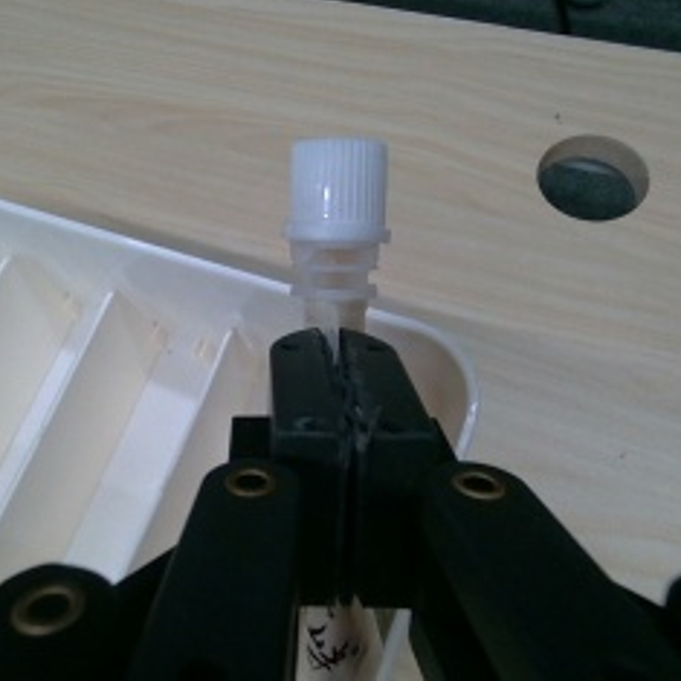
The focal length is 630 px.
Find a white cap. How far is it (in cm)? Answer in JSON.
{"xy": [337, 181], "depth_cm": 10.9}
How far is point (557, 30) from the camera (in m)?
1.13
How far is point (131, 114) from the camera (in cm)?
36.5
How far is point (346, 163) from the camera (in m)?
0.11
